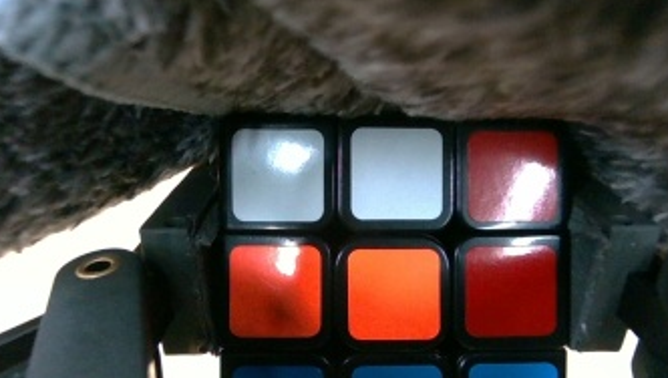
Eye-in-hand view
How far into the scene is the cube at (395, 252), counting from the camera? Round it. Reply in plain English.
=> Depth: 9 cm.
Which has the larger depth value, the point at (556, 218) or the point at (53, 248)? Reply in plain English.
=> It would be the point at (53, 248).
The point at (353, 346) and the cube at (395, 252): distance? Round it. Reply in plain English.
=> 2 cm or so.
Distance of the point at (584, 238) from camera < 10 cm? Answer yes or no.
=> yes
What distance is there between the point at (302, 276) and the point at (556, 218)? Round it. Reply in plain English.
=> About 5 cm apart.
